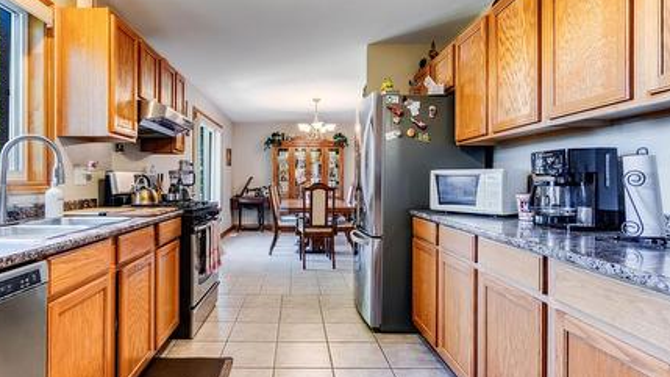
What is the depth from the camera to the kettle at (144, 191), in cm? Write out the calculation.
Edge pixels: (145, 174), (145, 205)
True span parallel to the image plane ≈ 24.8 cm
Apparent span = 205 − 174 = 31 px
Focal length ≈ 400 px
Depth = focal length × true span ÷ apparent span = 400 × 24.8 ÷ 31 = 320.0 cm
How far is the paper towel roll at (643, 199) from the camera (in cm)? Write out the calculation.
Edge pixels: (642, 147), (643, 239)
True span parallel to the image plane ≈ 31.4 cm
Apparent span = √((643 − 642)² + (239 − 147)²) = 92 px
Depth = focal length × true span ÷ apparent span = 400 × 31.4 ÷ 92 = 136.5 cm
